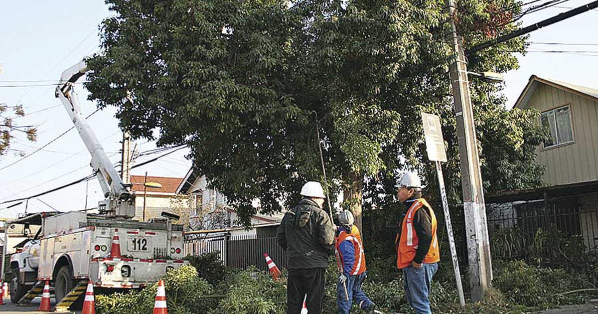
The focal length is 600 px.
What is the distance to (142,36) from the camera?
13945 millimetres

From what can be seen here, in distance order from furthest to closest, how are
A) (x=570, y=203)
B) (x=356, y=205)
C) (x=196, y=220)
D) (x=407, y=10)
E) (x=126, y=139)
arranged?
1. (x=196, y=220)
2. (x=126, y=139)
3. (x=570, y=203)
4. (x=356, y=205)
5. (x=407, y=10)

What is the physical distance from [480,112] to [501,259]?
12.0 feet

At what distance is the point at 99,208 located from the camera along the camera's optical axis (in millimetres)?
15977

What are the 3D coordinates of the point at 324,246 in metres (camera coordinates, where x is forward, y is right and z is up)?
(7.43, 0.31, -1.10)

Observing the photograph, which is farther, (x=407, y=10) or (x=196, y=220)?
(x=196, y=220)

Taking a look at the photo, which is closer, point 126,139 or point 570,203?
point 570,203

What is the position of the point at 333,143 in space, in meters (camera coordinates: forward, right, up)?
(13.59, 0.77, 0.30)

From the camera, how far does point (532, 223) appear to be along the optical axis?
15258 mm

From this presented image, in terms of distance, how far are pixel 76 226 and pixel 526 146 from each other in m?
12.0

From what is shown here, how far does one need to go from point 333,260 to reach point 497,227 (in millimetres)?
5327

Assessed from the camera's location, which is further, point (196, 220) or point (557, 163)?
point (196, 220)

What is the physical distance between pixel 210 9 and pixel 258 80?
74.5 inches

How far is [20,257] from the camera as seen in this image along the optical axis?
17.1 metres

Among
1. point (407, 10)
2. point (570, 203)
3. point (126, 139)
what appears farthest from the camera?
point (126, 139)

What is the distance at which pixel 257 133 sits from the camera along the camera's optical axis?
1380 cm

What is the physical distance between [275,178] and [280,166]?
36 cm

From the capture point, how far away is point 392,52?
462 inches

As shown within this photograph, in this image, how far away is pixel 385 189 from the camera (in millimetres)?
16312

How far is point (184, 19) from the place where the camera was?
42.4 ft

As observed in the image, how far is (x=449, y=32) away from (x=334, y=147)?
3452 millimetres

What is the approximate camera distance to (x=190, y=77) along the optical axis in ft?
39.9

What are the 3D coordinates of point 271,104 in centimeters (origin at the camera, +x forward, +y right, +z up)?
(1244, -57, 109)
